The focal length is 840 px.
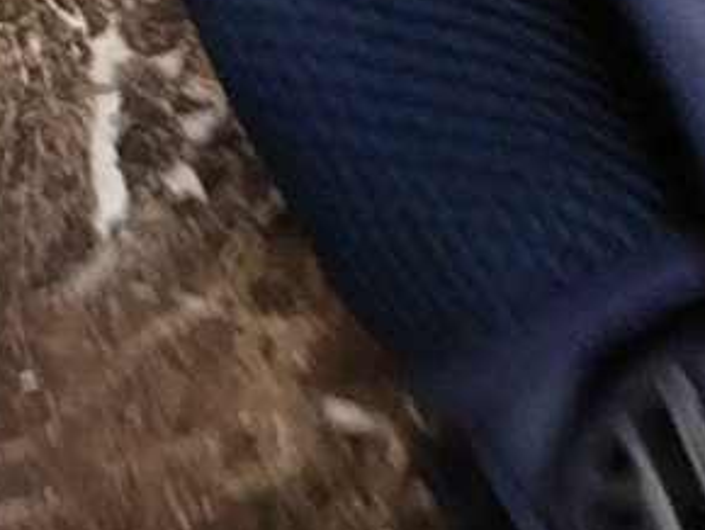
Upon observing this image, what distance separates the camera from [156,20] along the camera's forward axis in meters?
0.149

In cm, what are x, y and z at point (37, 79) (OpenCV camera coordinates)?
(-5.8, -3.5, 14.6)

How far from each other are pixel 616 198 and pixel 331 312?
0.059 m

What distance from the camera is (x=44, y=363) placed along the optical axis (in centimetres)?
13.4

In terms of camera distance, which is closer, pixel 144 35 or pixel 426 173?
pixel 426 173

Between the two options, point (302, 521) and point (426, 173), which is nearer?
point (426, 173)

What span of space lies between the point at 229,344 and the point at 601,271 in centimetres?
6.7

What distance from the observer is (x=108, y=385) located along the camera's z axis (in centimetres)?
13.4

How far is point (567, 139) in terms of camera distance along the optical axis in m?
0.092

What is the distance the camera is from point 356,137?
9.3 centimetres

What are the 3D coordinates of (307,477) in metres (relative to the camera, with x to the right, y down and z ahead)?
(-0.007, 0.034, 0.133)

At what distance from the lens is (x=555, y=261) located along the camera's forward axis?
3.65 inches

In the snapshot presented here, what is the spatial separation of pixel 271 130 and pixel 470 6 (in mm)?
27

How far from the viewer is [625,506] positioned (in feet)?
0.311

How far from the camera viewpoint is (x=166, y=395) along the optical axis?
0.134 meters

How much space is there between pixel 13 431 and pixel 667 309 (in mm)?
105

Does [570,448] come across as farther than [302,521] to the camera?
No

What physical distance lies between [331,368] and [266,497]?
0.078 feet

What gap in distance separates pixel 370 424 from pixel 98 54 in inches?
3.27

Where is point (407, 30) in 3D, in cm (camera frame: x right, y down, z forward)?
(0.6, -2.6, 9.2)

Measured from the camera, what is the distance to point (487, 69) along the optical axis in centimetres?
9.2
